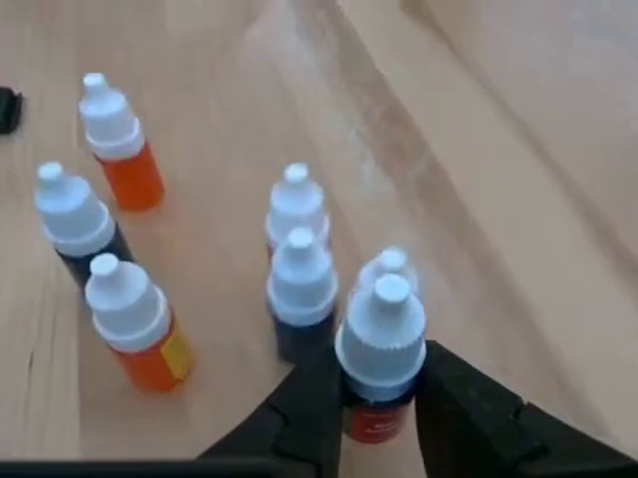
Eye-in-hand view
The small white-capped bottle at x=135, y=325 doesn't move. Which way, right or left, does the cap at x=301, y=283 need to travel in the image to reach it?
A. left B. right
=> A. left
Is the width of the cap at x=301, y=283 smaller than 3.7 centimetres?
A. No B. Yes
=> B. Yes
